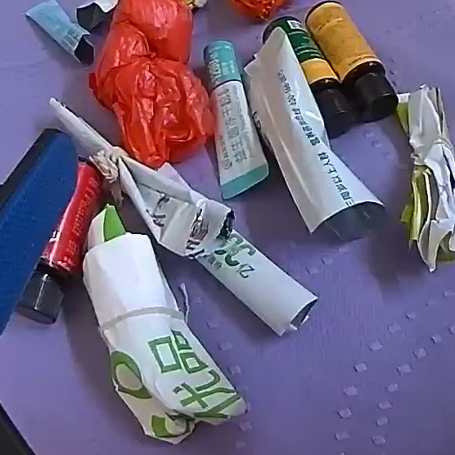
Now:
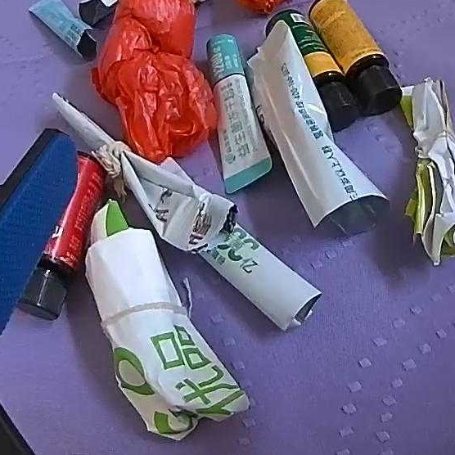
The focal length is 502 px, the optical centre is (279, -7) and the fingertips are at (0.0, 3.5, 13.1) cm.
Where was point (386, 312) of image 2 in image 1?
[382, 317]
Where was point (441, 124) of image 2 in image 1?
[437, 131]
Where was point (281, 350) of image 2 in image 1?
[278, 355]
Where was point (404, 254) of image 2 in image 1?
[400, 260]
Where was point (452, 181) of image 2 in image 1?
[448, 187]
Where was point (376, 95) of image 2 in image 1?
[372, 102]
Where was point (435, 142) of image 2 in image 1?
[431, 149]
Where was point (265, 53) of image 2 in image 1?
[262, 60]
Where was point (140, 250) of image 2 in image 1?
[137, 255]
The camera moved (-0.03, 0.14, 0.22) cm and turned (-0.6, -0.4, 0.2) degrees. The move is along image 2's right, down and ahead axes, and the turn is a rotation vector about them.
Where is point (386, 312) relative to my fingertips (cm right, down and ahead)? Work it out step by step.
In image 1: (382, 317)
Lens distortion: too large to triangulate
Depth by eye: about 14.9 cm
Right of the camera: about 3.8 cm
Down from the camera: about 11.3 cm
From the fingertips = (right, down, depth) - fingertips = (3.8, 11.3, 14.9) - (0.0, 3.5, 13.1) = (3.8, 7.8, 1.8) cm
If I closed now, would that point be between the fingertips? no
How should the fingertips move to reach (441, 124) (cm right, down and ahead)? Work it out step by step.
In image 1: (437, 131)
Lens distortion: too large to triangulate
Depth by eye: about 20.4 cm
Right of the camera: about 7.0 cm
Down from the camera: about 5.7 cm
From the fingertips = (right, down, depth) - fingertips = (7.0, 5.7, 20.4) - (0.0, 3.5, 13.1) = (7.0, 2.2, 7.3) cm
If I closed now, would that point be between the fingertips? no
